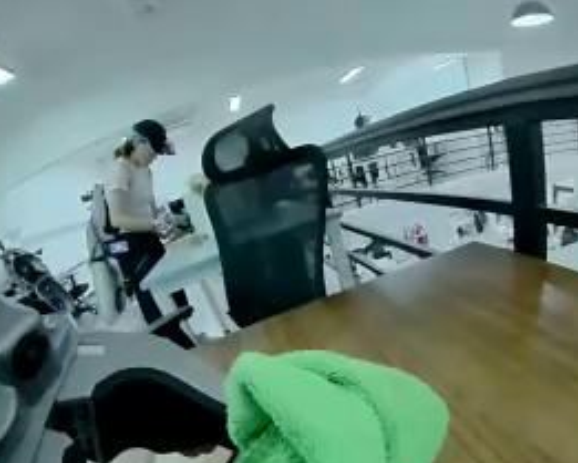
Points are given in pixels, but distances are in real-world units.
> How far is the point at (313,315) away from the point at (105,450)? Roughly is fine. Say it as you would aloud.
forty centimetres
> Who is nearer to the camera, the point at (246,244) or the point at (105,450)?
the point at (105,450)
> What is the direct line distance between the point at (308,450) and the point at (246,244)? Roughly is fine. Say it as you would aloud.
one hundred three centimetres
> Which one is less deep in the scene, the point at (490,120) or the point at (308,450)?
the point at (308,450)
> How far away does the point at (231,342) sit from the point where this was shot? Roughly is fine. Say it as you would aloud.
fifty centimetres
